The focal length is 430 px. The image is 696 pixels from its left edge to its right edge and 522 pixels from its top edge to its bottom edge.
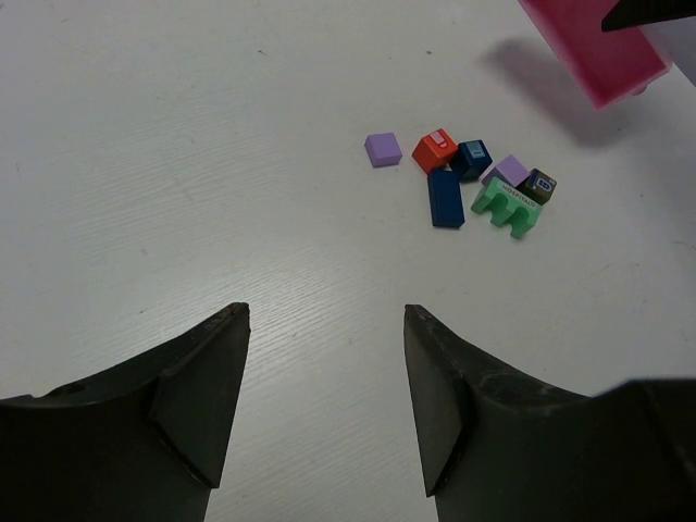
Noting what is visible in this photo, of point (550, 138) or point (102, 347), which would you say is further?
point (550, 138)

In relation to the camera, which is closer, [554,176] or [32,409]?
[32,409]

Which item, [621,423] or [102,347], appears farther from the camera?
[102,347]

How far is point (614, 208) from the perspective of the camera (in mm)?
495

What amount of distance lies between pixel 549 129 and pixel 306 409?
43.8 cm

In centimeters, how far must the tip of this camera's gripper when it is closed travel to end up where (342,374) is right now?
22.1

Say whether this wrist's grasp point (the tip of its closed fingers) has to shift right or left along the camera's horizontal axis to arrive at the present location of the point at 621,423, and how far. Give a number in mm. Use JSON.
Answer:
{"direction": "right", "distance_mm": 30}

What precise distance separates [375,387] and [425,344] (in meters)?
0.265

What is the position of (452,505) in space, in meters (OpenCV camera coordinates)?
(0.023, 0.048, 0.085)

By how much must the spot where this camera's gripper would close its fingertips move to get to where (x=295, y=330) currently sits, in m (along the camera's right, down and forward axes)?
(-0.032, 0.038, 0.213)

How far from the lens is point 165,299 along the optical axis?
1.144ft

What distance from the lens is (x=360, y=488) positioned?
0.328 meters

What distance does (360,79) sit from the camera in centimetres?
48.3

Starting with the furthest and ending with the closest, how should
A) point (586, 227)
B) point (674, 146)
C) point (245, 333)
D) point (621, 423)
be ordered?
point (674, 146) → point (586, 227) → point (245, 333) → point (621, 423)

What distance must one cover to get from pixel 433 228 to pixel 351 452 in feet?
0.735

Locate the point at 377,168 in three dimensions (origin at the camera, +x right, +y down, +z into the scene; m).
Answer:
(0.040, -0.101, 0.443)

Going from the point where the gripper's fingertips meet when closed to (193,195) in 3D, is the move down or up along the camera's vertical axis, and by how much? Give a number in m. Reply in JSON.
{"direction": "up", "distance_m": 0.080}

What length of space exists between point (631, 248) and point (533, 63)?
0.271 meters

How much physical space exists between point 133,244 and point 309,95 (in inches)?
9.44

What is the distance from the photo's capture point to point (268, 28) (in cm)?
48.1

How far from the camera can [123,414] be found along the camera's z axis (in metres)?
0.066

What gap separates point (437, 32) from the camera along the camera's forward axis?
0.541m

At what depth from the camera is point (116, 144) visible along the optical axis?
15.34 inches

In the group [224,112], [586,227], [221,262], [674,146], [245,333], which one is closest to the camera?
[245,333]

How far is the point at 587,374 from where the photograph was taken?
1.337 ft

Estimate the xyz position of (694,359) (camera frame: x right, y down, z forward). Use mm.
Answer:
(370, 98, 441)
